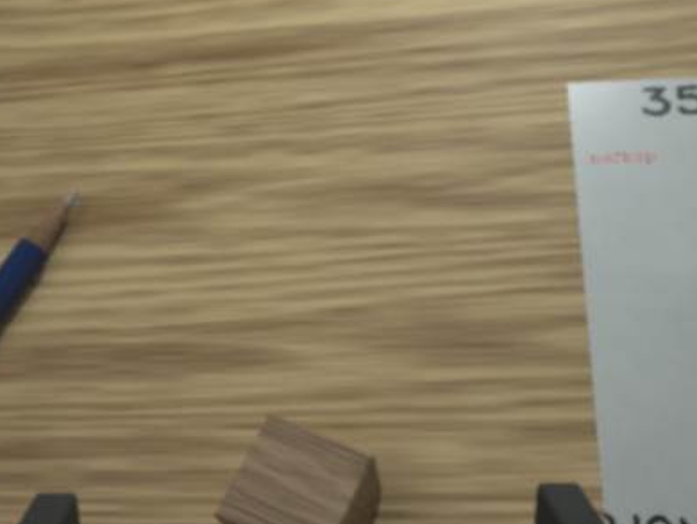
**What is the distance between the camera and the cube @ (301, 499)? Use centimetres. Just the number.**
16.8

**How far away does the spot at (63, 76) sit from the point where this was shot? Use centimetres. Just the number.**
29.3

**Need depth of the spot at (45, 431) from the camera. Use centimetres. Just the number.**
21.2

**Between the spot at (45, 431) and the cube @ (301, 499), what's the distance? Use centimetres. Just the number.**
8.7

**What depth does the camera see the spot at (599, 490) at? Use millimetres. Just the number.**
189

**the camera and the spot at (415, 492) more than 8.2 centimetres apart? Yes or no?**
yes

